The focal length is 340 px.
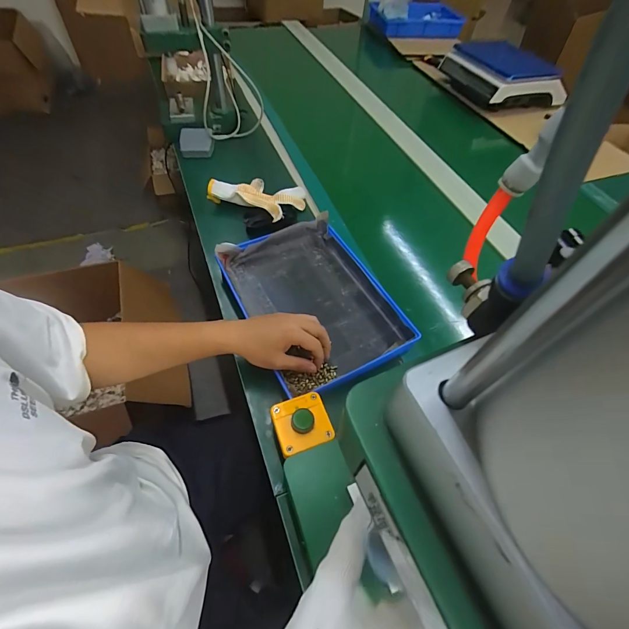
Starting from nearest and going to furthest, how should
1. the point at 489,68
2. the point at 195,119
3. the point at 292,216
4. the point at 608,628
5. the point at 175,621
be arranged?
1. the point at 608,628
2. the point at 175,621
3. the point at 292,216
4. the point at 195,119
5. the point at 489,68

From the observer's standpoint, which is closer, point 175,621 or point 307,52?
point 175,621

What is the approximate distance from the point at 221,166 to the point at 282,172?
0.509ft

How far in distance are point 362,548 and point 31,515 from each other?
0.754 ft

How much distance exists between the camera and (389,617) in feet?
0.678

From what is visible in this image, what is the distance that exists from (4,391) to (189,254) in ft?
4.944

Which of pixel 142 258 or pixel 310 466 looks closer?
pixel 310 466

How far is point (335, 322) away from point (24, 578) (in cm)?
46.0

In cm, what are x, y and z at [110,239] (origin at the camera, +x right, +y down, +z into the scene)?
(-103.8, -38.0, 171.0)

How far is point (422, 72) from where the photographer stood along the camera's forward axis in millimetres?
1252

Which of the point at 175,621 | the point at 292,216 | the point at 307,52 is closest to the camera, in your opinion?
the point at 175,621

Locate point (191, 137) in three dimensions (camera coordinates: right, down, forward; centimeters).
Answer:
(-31.7, -45.7, 86.6)

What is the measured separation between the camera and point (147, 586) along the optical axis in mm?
313

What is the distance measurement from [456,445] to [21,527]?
27.8 cm

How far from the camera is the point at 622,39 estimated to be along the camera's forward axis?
65mm

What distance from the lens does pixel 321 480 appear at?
1.291 ft

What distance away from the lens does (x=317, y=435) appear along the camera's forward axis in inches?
16.50

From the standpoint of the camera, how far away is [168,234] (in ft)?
5.816

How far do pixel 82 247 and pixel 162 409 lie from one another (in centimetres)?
125.5

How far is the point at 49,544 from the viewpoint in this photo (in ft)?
0.773

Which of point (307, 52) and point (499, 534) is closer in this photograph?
point (499, 534)

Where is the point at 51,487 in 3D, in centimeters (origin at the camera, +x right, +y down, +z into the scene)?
(-19.3, 12.7, 24.7)

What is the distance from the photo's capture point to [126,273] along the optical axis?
1.148 meters
